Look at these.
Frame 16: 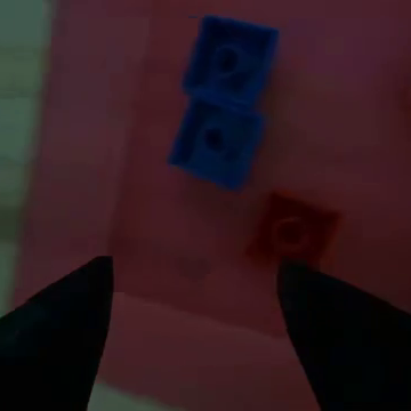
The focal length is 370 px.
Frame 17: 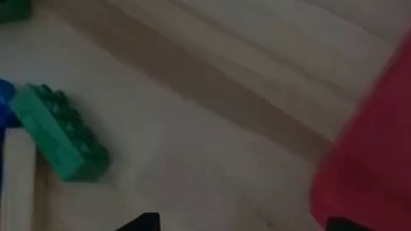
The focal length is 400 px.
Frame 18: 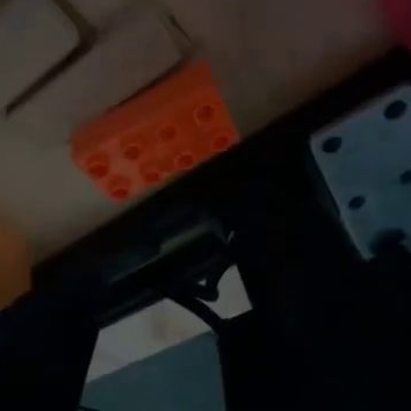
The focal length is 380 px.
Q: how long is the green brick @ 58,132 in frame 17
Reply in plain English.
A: The object referred to as the green brick @ 58,132 in frame 17 is roughly 7.0cm long.
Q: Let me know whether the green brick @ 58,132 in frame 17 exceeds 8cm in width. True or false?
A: False.
